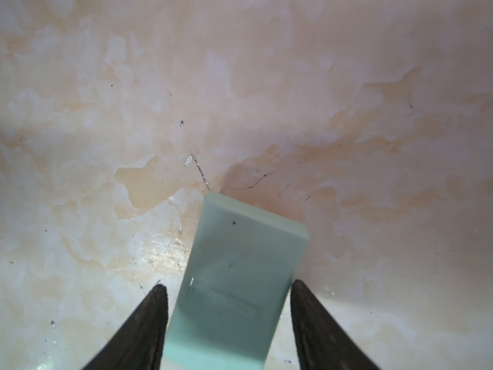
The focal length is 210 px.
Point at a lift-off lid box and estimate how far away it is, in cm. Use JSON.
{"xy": [242, 254], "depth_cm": 9.7}
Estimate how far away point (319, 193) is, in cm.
11.9
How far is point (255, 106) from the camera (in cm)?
12.2
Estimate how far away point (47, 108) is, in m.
0.140
